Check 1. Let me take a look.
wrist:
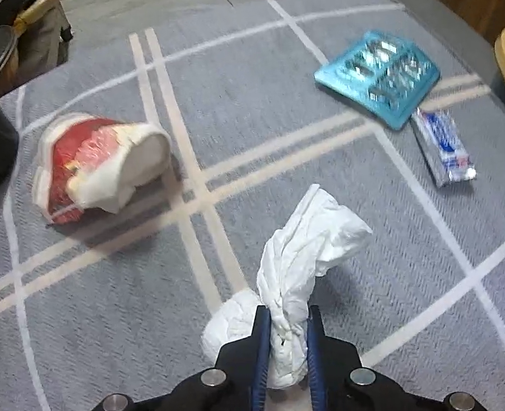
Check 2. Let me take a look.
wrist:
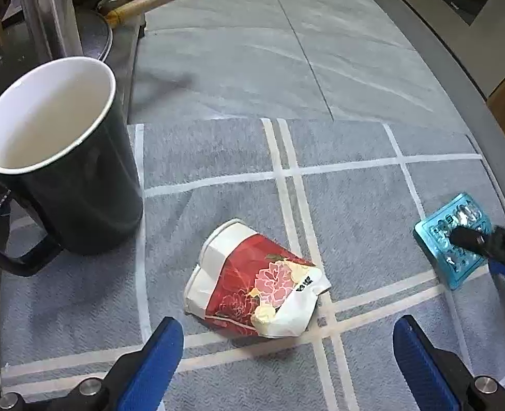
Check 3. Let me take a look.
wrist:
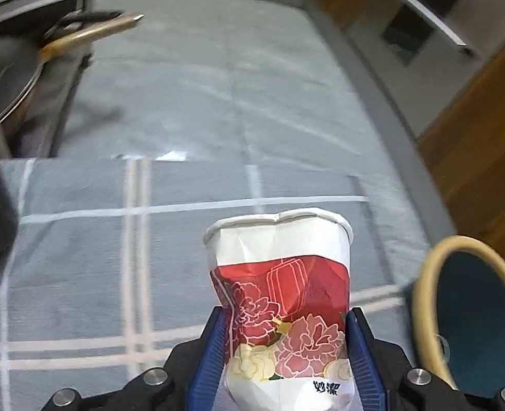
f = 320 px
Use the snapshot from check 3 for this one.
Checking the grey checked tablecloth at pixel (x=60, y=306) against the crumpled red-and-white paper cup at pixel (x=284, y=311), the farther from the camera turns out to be the grey checked tablecloth.
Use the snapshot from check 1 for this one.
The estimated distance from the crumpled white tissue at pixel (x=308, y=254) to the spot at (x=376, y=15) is 27.0 cm.
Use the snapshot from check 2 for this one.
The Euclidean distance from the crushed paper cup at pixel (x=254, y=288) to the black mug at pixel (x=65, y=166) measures 12.4 cm.
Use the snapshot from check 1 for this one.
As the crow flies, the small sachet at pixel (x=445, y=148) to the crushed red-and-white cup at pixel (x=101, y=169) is 19.4 cm.
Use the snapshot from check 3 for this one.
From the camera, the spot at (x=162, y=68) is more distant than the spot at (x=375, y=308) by 50.7 cm.
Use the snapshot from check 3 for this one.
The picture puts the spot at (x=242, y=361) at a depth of 9.8 cm.
